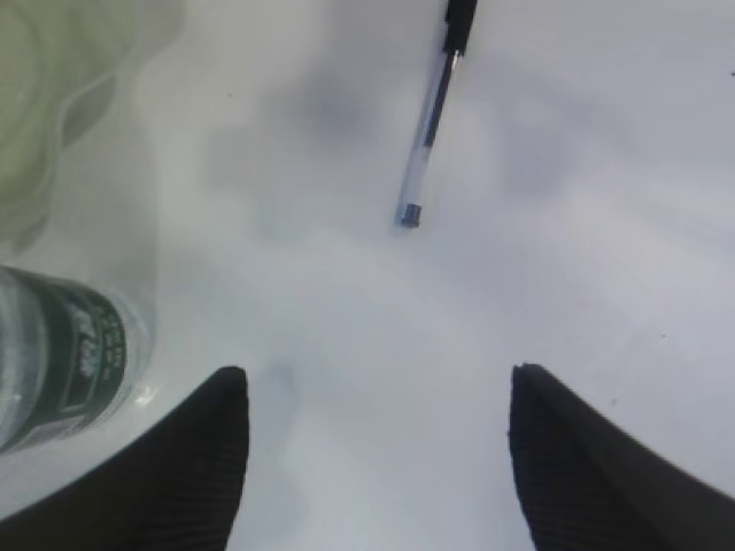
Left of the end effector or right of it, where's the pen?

Right.

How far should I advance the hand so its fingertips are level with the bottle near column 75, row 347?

2.1 inches.

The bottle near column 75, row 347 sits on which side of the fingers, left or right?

Left.

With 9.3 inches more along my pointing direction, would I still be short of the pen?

No.

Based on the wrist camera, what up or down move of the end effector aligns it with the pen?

Up by 0.7 inches.

